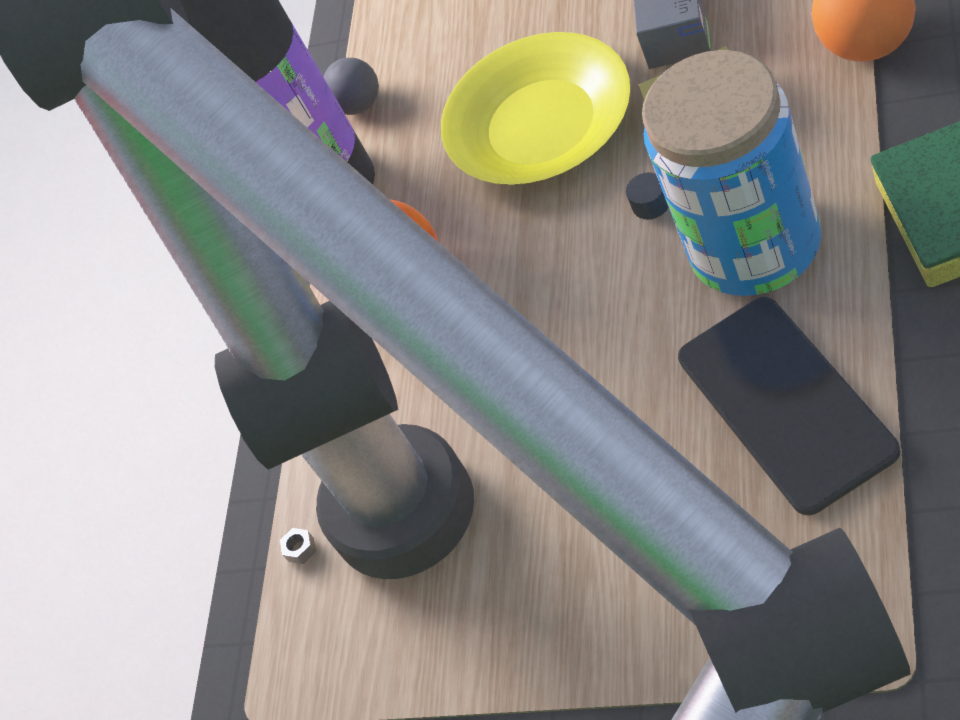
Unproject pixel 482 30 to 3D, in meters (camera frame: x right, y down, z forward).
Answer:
(0.002, -0.252, 1.316)

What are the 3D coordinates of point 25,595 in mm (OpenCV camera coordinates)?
(-550, 285, 2084)

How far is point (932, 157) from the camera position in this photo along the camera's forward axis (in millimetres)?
1081

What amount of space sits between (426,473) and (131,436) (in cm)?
118.3

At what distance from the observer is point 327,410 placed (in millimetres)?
940

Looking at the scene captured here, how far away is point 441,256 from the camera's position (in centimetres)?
80.5

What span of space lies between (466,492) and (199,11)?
349 millimetres

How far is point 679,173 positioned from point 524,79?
0.285 m

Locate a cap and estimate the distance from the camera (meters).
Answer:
[646,196], 1.149 meters

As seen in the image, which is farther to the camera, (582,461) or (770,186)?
(770,186)

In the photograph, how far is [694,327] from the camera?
110.0 centimetres

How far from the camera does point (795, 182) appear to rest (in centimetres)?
103.6

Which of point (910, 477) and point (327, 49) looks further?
point (327, 49)

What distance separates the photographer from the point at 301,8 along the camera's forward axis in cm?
252.3

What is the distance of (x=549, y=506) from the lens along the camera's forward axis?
1.062m

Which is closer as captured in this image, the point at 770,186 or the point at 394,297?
the point at 394,297

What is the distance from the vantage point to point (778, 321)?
3.518ft

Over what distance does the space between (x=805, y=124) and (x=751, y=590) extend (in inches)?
19.00

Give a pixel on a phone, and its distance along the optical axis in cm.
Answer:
[788,406], 103.6 cm
